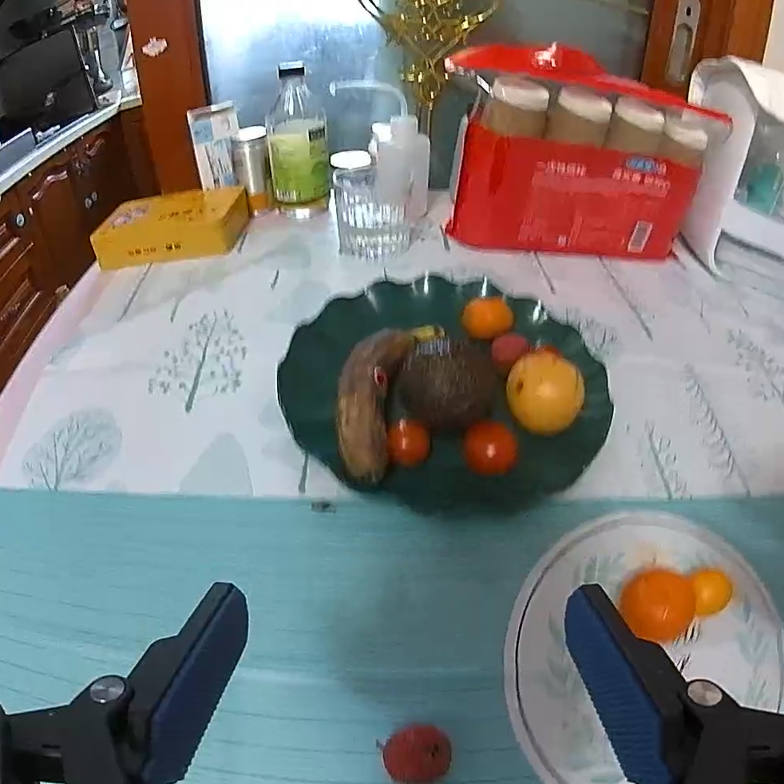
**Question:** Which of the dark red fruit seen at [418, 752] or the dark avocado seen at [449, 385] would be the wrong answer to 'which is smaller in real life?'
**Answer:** The dark avocado.

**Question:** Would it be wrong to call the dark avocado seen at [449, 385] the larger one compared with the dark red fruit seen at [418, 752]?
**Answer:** No.

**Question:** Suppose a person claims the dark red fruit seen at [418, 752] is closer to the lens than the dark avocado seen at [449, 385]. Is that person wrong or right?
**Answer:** Right.

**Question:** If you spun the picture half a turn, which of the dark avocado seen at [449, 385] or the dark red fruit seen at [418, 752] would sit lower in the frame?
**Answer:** The dark avocado.

